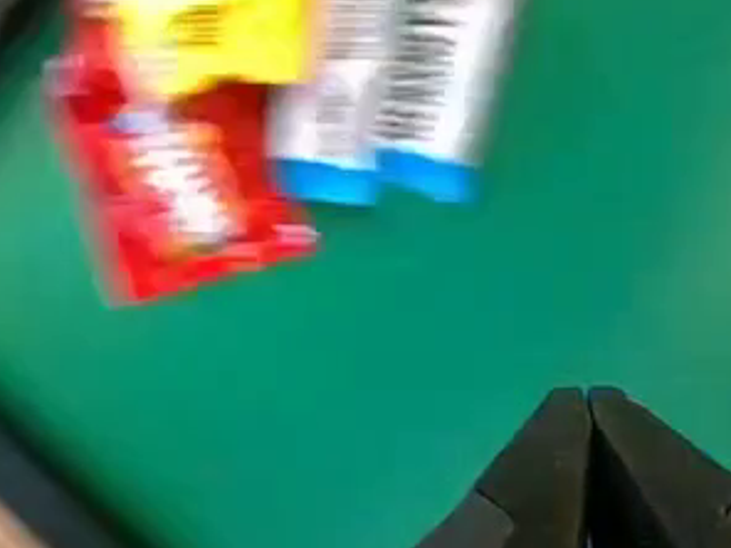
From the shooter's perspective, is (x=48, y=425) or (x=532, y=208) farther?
(x=48, y=425)

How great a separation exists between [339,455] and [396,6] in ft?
0.501

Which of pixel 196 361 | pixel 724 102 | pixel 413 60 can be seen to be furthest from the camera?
pixel 196 361

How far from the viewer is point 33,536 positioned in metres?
0.301

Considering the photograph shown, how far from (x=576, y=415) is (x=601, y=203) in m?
0.177

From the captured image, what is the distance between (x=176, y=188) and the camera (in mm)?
285

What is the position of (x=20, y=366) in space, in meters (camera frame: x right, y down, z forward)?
(-0.122, 0.034, 0.318)

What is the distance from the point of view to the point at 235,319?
293 mm

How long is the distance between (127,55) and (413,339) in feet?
0.436

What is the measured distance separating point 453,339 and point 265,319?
0.067 metres

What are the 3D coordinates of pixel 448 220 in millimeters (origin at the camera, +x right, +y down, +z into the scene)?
(29, -18, 270)

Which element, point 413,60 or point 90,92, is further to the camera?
point 90,92

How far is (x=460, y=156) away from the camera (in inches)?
10.24

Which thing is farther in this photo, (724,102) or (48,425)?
(48,425)

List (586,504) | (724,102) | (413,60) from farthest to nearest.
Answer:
1. (413,60)
2. (724,102)
3. (586,504)

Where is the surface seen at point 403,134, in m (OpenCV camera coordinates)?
(0.014, -0.046, 0.267)

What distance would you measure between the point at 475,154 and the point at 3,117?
6.85 inches

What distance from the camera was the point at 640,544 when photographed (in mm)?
72

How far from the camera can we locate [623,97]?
25.2 centimetres

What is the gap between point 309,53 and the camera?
27.1 centimetres

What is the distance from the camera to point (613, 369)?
0.254 metres

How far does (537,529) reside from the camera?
6.4 cm
